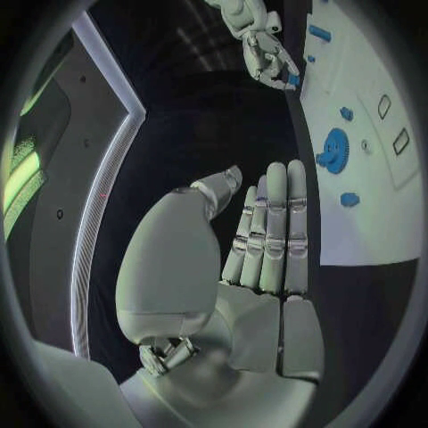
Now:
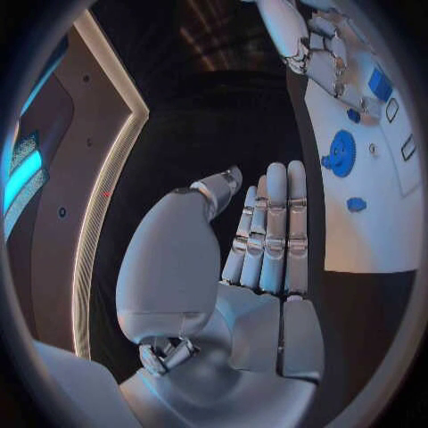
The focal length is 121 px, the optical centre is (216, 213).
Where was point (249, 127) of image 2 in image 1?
[246, 127]
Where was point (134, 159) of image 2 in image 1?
[131, 159]
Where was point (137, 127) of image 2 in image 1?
[134, 128]
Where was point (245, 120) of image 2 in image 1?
[242, 120]
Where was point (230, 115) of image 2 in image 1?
[227, 115]
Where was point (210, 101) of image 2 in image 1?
[208, 101]
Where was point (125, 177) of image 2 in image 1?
[122, 178]
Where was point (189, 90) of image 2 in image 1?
[186, 90]
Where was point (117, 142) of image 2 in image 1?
[114, 142]
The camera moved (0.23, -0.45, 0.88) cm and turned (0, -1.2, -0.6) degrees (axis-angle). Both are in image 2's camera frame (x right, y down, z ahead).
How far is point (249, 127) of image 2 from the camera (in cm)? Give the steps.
In image 1: (246, 127)
Lens distortion: too large to triangulate
Depth: about 78.5 cm
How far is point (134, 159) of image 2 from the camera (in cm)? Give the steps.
In image 1: (131, 159)
Lens distortion: too large to triangulate
Depth: about 107.9 cm
